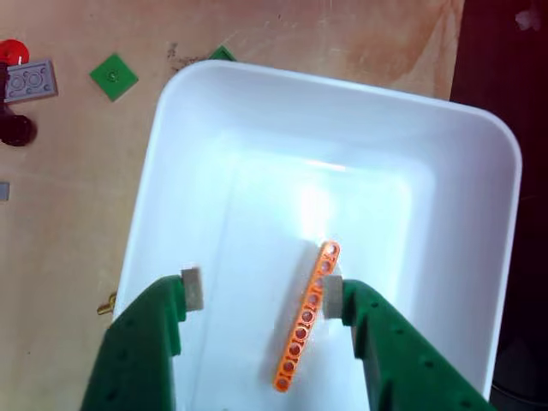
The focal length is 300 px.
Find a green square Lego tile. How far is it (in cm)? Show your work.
Position in the image: (114, 76)
Opposite edges: (101, 62), (126, 91)
Apparent span = √((126 - 101)² + (91 - 62)²) = 38 px
Physical span ≈ 3.2 cm
Distance = focal length × physical span / apparent span = 300 × 3.2 / 38 = 25.3 cm
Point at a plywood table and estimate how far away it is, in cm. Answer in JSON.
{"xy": [78, 171], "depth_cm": 25.6}
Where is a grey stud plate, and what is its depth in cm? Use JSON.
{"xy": [32, 81], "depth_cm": 25.4}
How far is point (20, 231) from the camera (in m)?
0.253
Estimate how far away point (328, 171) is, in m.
0.250
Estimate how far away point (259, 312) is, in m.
0.248
